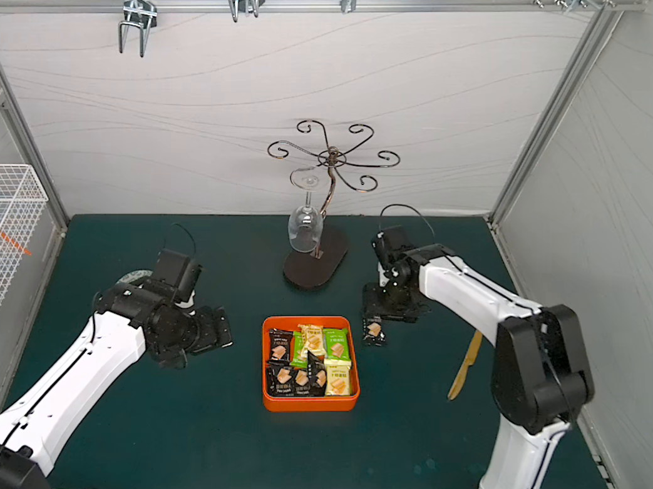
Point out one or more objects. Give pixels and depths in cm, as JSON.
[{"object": "black cookie packet in box", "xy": [280, 378], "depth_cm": 90.6}, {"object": "black cookie packet", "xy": [316, 364], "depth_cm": 92.1}, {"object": "metal glass holder stand", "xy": [334, 251], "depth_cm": 114.7}, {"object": "clear wine glass", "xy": [304, 230], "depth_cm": 94.1}, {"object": "green cookie packet", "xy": [335, 341], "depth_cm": 96.7}]
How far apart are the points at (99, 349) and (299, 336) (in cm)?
54.2
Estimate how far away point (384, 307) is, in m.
0.862
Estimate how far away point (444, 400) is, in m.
0.917
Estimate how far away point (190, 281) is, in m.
0.662
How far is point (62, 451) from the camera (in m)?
0.465
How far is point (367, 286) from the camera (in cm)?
88.9
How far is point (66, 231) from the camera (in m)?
1.238
